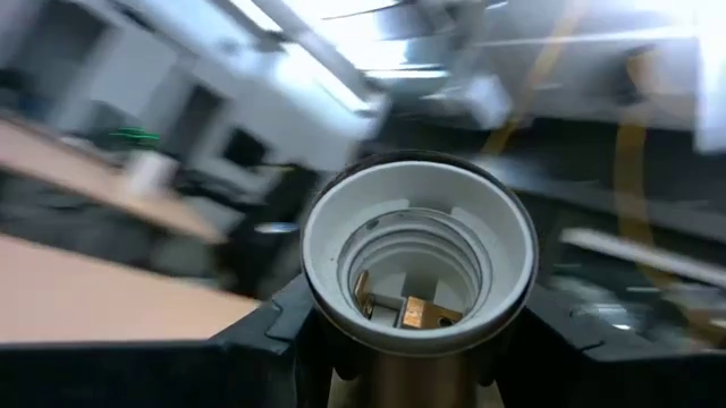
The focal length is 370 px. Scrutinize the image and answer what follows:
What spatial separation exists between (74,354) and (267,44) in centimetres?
418.1

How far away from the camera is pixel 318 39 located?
11.609 ft

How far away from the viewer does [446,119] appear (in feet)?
11.259

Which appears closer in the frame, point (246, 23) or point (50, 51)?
point (50, 51)

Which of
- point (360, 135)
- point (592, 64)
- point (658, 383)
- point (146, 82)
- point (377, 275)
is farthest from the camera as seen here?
point (360, 135)

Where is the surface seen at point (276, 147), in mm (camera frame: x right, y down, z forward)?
(-956, -638, 3904)

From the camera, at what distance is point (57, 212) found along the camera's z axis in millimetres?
2372

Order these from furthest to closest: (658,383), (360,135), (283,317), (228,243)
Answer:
(360,135), (228,243), (283,317), (658,383)

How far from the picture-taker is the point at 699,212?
2.226 meters

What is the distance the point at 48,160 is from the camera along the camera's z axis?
192.8 centimetres

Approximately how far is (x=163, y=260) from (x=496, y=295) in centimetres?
304.9

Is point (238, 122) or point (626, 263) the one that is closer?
point (626, 263)

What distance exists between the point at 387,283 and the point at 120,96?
13.231 feet

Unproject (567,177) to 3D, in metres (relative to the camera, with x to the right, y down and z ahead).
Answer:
(1.518, -0.230, 2.752)

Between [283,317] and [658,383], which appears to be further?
[283,317]

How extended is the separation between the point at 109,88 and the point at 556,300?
4.075 meters

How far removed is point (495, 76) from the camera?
2829 mm

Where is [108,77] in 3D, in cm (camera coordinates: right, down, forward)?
(-228.9, -115.7, 322.8)

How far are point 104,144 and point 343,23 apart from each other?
2.365 m

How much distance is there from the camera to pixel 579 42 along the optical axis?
2.189 metres

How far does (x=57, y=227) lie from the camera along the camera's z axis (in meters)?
2.372

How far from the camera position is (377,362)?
0.210ft

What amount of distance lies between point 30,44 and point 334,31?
2.467 m
